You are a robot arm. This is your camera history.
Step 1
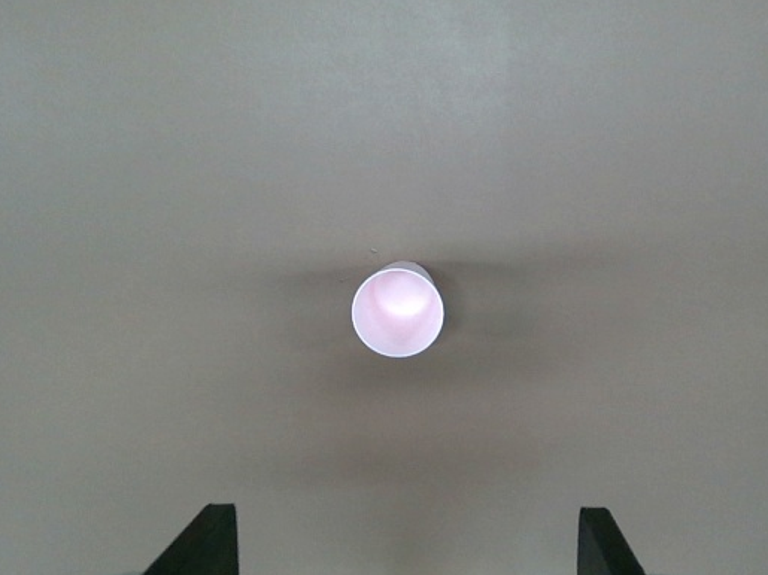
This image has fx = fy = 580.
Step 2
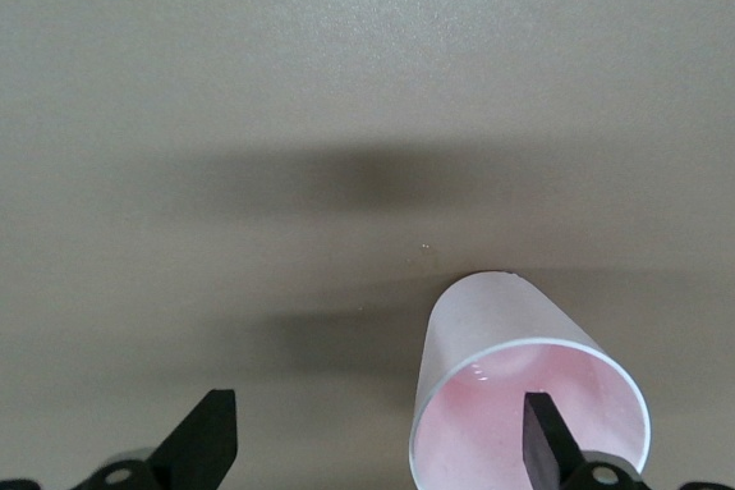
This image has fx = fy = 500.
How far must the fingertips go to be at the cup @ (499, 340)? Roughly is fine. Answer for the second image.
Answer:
The cup @ (499, 340) sits 5 centimetres from the gripper's fingertips.
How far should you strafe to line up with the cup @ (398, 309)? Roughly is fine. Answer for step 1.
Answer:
The side offset from the fingertips to the cup @ (398, 309) works out to 4 centimetres left.
